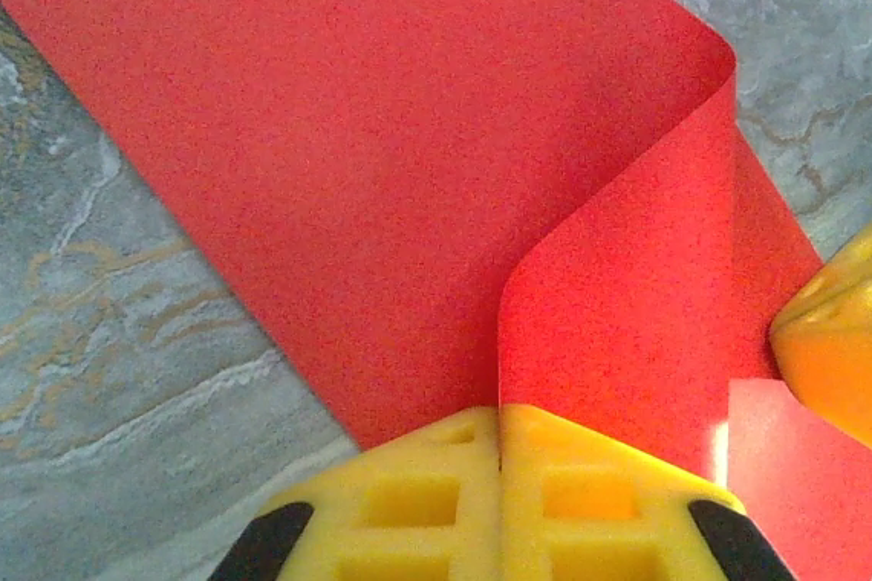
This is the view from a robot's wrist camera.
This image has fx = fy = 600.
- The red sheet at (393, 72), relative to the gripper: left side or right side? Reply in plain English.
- Compared with the jaws, the red sheet at (393, 72) is off to the left.
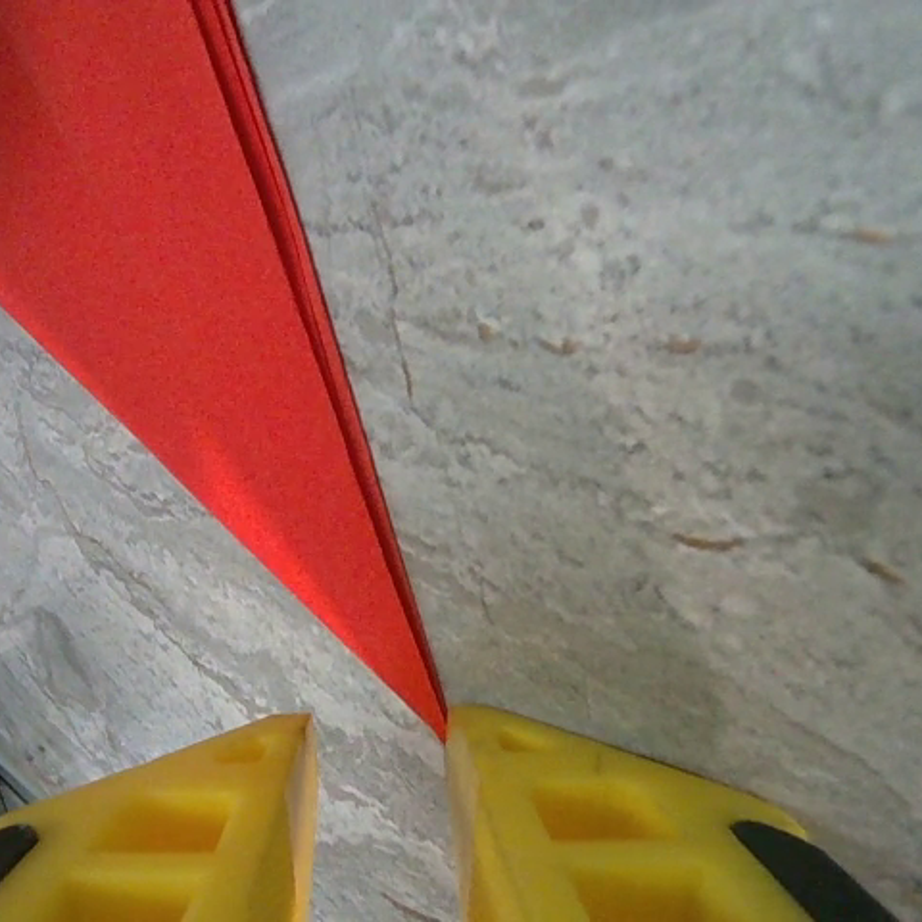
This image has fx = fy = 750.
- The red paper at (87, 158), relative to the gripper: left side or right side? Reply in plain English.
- Compared with the jaws, the red paper at (87, 158) is off to the left.
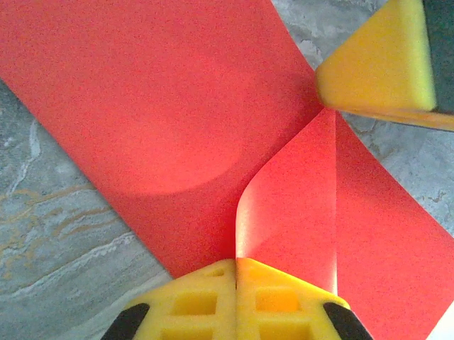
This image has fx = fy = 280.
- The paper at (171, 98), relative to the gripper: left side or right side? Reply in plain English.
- Compared with the jaws, the paper at (171, 98) is off to the left.
